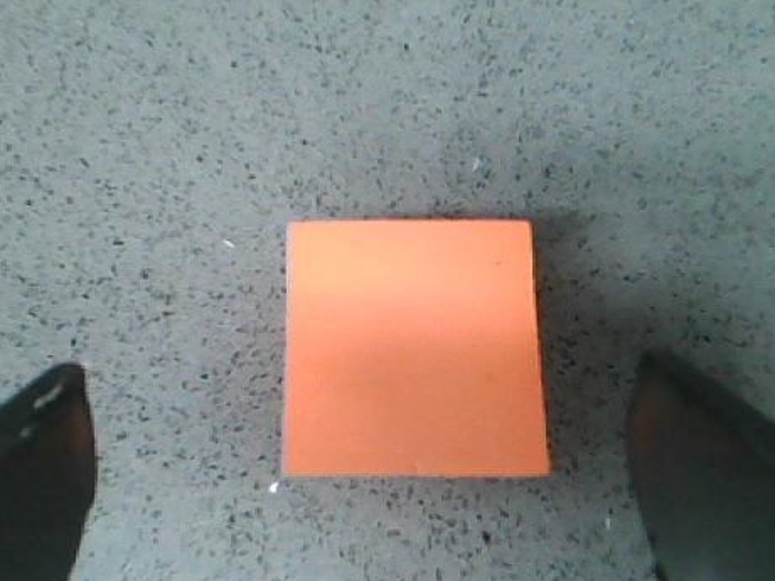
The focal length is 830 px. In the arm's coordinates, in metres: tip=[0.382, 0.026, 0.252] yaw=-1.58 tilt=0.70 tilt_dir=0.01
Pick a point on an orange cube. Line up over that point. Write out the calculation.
Orange cube: at (415, 347)
Spot straight below the gripper: (386, 448)
Offset right in the picture ≈ 0.008 m
Offset up in the picture ≈ 0.022 m
Picture right, in the arm's axes = (cos(yaw), sin(yaw)) = (cos(-1.58), sin(-1.58)) = (-0.009, -1.000)
Picture up, in the arm's axes = (-sin(yaw), cos(yaw)) = (1.000, -0.009)
Move = offset right × picture right + offset up × picture up = 0.008 × (-0.009, -1.000) + 0.022 × (1.000, -0.009) = (0.022, -0.008) m
New position = tip + move = (0.382, 0.026) + (0.022, -0.008) = (0.404, 0.018) m
Length of the move = √(0.022² + (-0.008)²) = 0.023 m
Lined up to begin with (within 0.02 m)? 0.023 ≥ 0.02, so no
